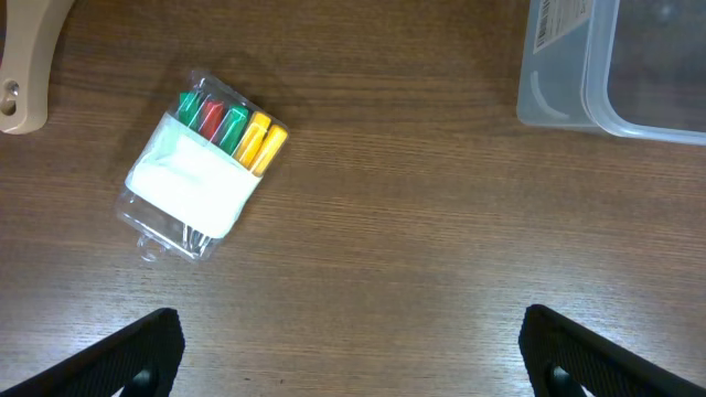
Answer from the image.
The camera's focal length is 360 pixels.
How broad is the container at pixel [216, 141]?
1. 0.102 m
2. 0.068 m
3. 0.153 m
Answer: 2
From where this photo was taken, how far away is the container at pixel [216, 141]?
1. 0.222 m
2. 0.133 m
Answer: 1
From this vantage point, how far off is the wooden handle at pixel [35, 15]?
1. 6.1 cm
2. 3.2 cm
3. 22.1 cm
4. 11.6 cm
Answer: 3
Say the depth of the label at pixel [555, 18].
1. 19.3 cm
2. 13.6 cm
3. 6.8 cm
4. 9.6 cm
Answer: 1
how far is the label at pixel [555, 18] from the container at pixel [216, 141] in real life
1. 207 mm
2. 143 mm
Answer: 1
